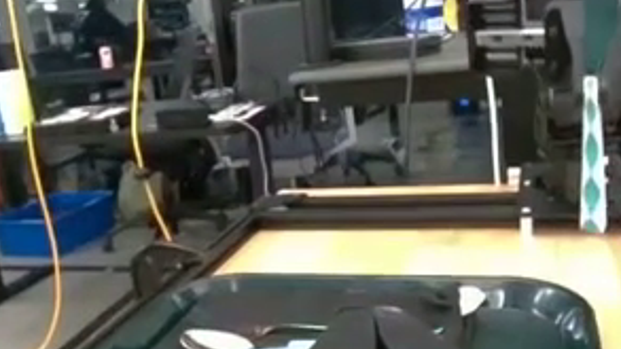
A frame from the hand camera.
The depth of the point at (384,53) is 123.0 centimeters.
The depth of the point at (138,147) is 215.9 centimeters.
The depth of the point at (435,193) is 85.4 centimeters.
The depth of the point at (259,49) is 325.8 centimeters.
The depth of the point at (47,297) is 296.6 centimeters.
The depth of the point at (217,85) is 373.6 centimeters.
